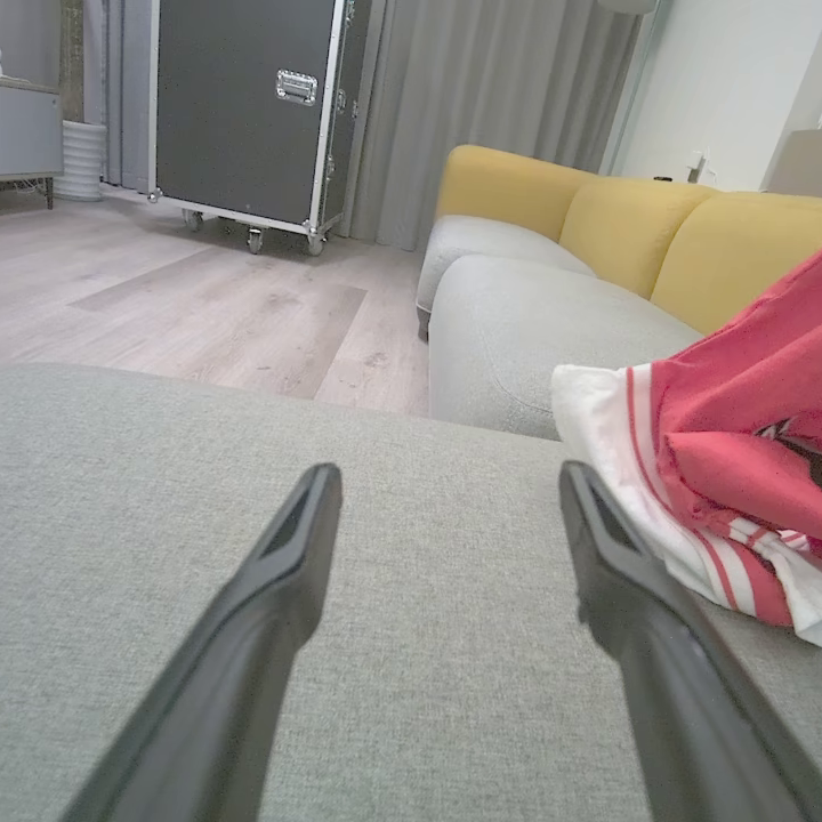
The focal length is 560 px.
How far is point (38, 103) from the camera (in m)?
2.098
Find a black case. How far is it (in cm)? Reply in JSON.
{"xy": [242, 104], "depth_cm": 219.8}
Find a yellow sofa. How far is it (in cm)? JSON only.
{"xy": [629, 218], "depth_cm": 186.5}
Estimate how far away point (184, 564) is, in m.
0.241
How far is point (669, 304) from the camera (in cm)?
151.7
